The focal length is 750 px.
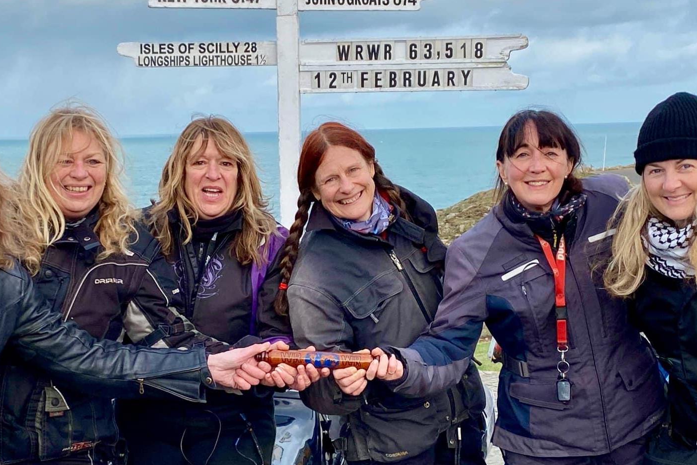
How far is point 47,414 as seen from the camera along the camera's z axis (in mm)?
2901

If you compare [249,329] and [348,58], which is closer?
[249,329]

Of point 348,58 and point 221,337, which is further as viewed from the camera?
point 348,58

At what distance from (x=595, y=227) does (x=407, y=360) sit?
991mm

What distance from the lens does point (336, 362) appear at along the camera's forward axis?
3.05 metres

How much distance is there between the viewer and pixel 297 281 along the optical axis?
3.20 m

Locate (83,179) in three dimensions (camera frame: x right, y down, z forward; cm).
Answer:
(-113, -23, 315)

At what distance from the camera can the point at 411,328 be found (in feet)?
10.9

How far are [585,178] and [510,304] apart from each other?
753 mm

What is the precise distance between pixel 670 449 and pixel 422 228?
1335mm

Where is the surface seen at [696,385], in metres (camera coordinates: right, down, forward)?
(1.34, 0.59, 3.00)

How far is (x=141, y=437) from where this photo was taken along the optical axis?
10.5 feet

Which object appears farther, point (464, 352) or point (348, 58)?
point (348, 58)

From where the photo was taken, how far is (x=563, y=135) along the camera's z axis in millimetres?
3244

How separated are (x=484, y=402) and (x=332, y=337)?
2.95ft

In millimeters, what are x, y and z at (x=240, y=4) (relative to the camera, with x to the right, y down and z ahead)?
(-821, -1724, 5647)

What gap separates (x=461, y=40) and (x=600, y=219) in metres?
2.78

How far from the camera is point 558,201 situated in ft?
10.8

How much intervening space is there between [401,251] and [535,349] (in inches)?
27.3

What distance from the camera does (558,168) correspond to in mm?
3229

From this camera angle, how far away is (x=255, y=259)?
10.7 ft
